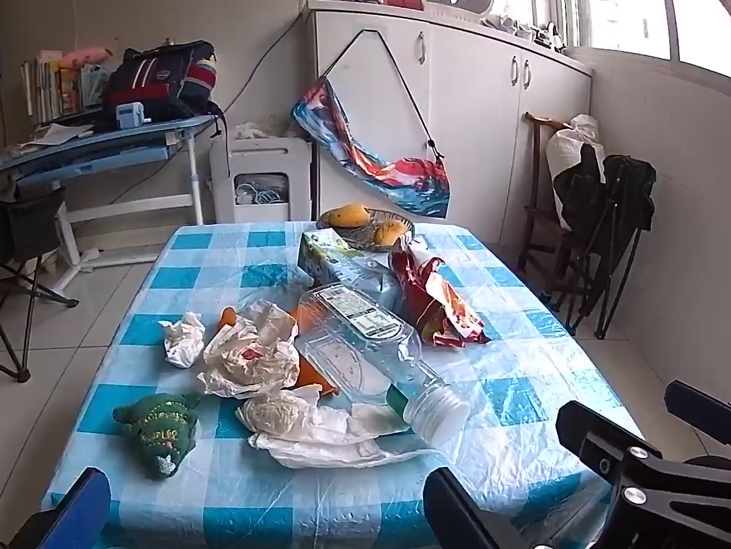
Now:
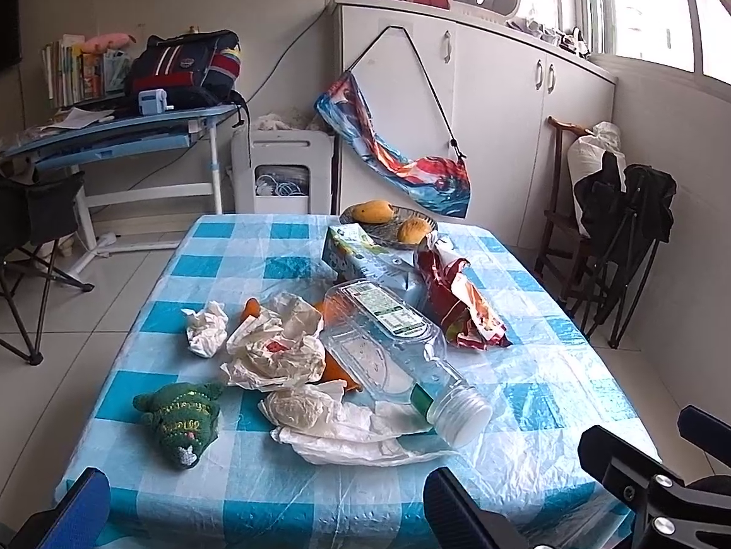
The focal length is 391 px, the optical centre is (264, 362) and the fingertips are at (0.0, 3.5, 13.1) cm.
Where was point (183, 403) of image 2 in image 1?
[161, 413]
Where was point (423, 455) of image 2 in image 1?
[401, 455]
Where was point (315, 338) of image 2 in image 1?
[289, 344]
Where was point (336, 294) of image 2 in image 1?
[310, 299]
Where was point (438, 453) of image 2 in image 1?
[416, 452]
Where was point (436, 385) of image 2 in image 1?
[412, 384]
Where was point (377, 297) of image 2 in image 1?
[350, 300]
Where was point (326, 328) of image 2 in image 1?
[301, 334]
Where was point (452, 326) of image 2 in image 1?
[428, 325]
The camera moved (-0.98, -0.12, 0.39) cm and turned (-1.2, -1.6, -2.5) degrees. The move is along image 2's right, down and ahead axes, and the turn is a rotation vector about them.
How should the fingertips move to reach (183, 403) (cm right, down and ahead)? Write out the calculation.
Match in image 1: (161, 413)
Lens distortion: too large to triangulate
Depth: about 25.4 cm
Right of the camera = (x - centre x) * depth / focal length = (183 - 264) * 25.4 / 391 = -5.3 cm
Down from the camera = (y - centre y) * depth / focal length = (403 - 362) * 25.4 / 391 = 2.7 cm
From the fingertips = (right, down, depth) - fingertips = (-5.3, 2.7, 25.4) - (0.0, 3.5, 13.1) = (-5.3, -0.8, 12.3) cm
Would the fingertips close on that exact spot? no
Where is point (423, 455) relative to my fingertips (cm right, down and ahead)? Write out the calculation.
Match in image 1: (401, 455)
Lens distortion: too large to triangulate
Depth: about 22.8 cm
Right of the camera: about 10.1 cm
Down from the camera: about 5.9 cm
From the fingertips = (right, down, depth) - fingertips = (10.1, 5.9, 22.8) - (0.0, 3.5, 13.1) = (10.1, 2.4, 9.7) cm
Would the fingertips close on that exact spot? no
